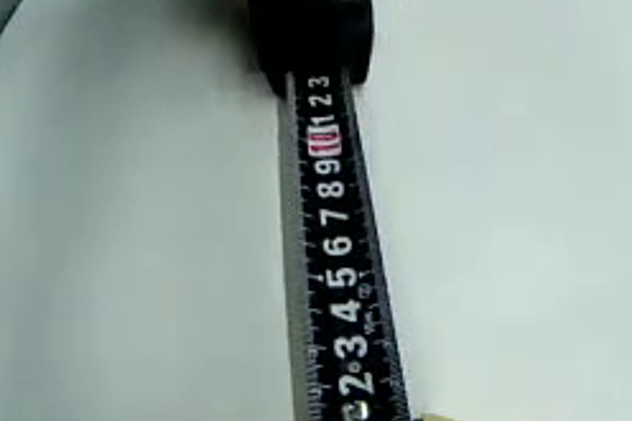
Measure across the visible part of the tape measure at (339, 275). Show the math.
Physical size ≈ 2.3 cm
Edges: (295, 283), (380, 268)
Apparent size = √((380 - 295)² + (283 - 268)²) = 86 px
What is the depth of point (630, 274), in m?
0.149
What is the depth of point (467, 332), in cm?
14.1
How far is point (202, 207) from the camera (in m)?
0.173
